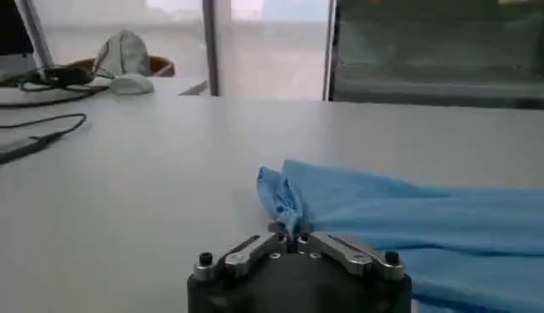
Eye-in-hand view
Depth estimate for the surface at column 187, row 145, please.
~33.8cm.
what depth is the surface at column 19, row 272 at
~17.9cm.
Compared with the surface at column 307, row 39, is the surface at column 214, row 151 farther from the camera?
No.
